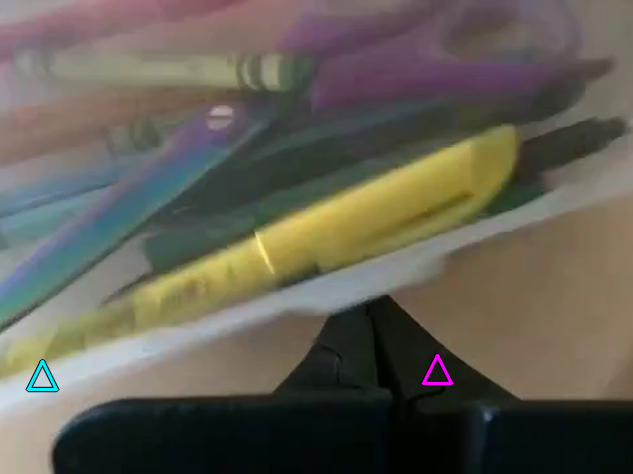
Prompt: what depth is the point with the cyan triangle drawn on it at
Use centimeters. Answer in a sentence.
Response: Its depth is about 11.7 centimetres.

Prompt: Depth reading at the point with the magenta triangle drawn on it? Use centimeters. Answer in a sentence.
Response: The camera is 6.5 centimetres from the point with the magenta triangle drawn on it.

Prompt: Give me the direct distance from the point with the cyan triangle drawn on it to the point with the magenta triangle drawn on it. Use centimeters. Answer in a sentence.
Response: The distance is about 10.8 centimetres.

